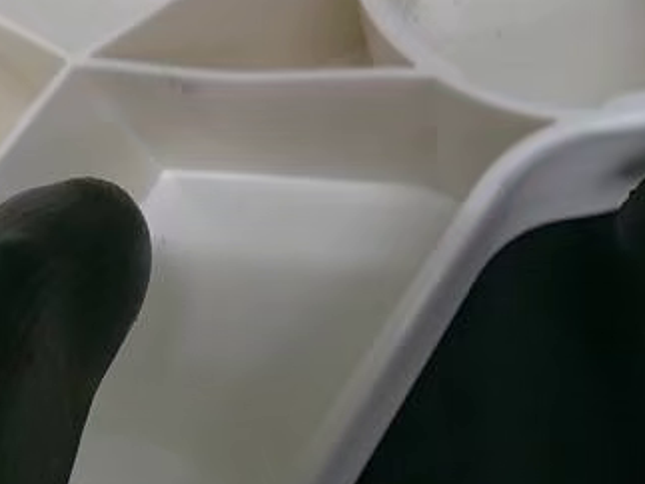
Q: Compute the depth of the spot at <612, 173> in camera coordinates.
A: 11.0 cm
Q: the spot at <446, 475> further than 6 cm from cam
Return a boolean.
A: True
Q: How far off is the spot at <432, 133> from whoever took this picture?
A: 10.6 cm
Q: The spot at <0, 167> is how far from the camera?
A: 11.0 cm
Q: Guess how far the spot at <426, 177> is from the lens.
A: 11.5 cm
